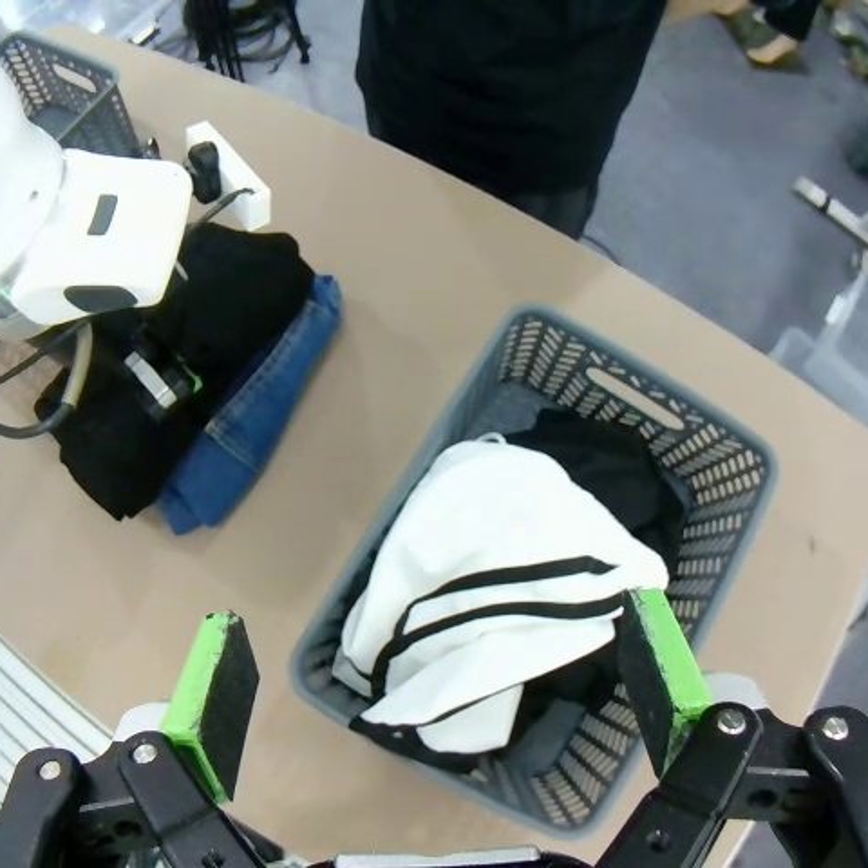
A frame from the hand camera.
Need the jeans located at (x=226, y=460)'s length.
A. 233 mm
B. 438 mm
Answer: A. 233 mm
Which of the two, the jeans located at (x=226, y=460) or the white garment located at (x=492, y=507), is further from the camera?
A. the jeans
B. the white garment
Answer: A. the jeans
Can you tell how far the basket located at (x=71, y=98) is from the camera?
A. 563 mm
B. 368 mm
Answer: A. 563 mm
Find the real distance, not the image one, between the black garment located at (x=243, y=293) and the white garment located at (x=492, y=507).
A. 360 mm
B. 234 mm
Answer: B. 234 mm
